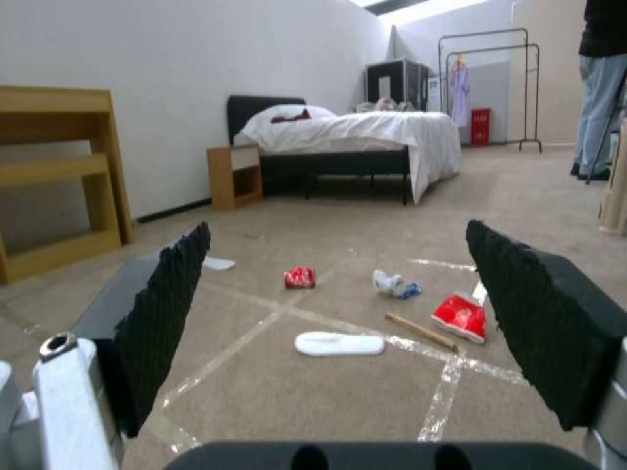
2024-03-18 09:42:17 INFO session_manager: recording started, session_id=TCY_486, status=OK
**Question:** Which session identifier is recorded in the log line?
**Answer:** TCY_486

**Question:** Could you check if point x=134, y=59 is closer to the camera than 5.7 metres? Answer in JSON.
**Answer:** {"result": true}

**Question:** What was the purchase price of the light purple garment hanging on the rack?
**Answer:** The photo cannot show its price.

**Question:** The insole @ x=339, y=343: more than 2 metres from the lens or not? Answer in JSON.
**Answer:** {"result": false}

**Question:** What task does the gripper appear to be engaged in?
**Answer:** It appears to be approaching small items scattered on the floor, possibly to pick them up.

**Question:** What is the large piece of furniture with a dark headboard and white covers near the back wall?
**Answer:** It is a bed.

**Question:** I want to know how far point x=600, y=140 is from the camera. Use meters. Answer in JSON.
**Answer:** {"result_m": 2.66}

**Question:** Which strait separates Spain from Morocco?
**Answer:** The Strait of Gibraltar separates Spain from Morocco.

